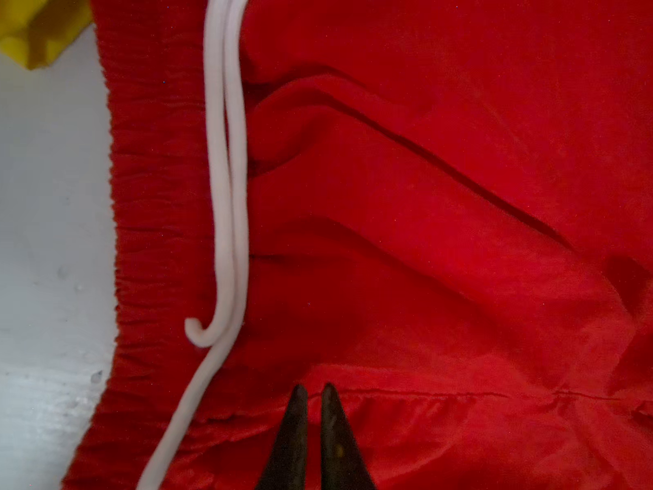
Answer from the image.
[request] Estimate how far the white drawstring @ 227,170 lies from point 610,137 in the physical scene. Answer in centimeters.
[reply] 20.8cm
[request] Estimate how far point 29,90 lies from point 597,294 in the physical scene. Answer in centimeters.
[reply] 27.0cm
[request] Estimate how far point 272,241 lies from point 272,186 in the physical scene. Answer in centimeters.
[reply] 2.0cm
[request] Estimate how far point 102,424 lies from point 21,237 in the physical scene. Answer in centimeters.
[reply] 6.6cm
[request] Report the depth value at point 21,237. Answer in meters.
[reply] 0.088m
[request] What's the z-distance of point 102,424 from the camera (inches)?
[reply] 3.7in
